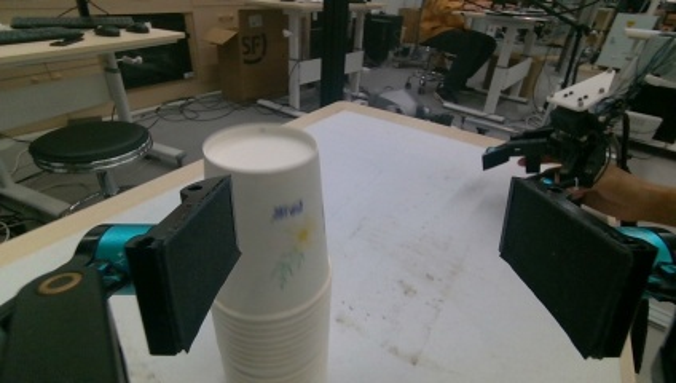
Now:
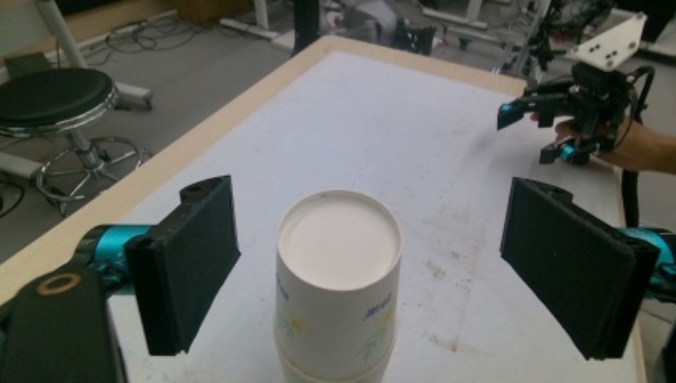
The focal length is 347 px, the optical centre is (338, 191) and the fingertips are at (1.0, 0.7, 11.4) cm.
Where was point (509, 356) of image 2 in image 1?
[475, 377]
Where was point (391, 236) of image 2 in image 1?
[308, 154]
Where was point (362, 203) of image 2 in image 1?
[294, 138]
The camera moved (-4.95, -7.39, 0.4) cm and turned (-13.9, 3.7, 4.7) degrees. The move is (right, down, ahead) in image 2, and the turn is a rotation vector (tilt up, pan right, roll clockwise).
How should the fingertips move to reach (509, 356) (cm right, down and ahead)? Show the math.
Same point in image 1: (475, 377)
Lens distortion: small
With the camera's turn undone = (475, 377) rotated by (13.9, -3.7, -4.7) degrees = (449, 267)
Disparity in y = 267 − 356 = -89 px
Pixels from centre = 267 − 191 = 76 px
Depth = (focal length × move down − pixels from centre × move ahead) / disparity = (347 × (-7.39) − 76 × 0.4) / (-89) = (-2564.33 − 30.4) / (-89) = -2594.73 / (-89) = 29.2 cm
Right of the camera ≈ 14.5 cm
Down from the camera ≈ 14.0 cm
Offset = (right, down, depth) − fingertips = (14.5, 14.0, 29.2) − (1.0, 0.7, 11.4) = (13.5, 13.3, 17.8) cm
Is that point where the fingertips would close? no
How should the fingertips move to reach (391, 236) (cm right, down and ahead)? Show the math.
Same point in image 1: (308, 154)
Lens distortion: small
With the camera's turn undone = (308, 154) rotated by (13.9, -3.7, -4.7) degrees = (276, 68)
Disparity in y = 68 − 236 = -168 px
Pixels from centre = 68 − 191 = -123 px
Depth = (focal length × move down − pixels from centre × move ahead) / disparity = (347 × (-7.39) − (-123) × 0.4) / (-168) = (-2564.33 − (-49.2)) / (-168) = -2515.13 / (-168) = 15.0 cm
Right of the camera = (x − centre x) × depth / focal length = (391 − 338) × 15.0 / 347 = 2.3 cm
Down from the camera = (y − centre y) × depth / focal length = (236 − 191) × 15.0 / 347 = 1.9 cm
Offset = (right, down, depth) − fingertips = (2.3, 1.9, 15.0) − (1.0, 0.7, 11.4) = (1.3, 1.2, 3.6) cm
Is that point where the fingertips would close? no
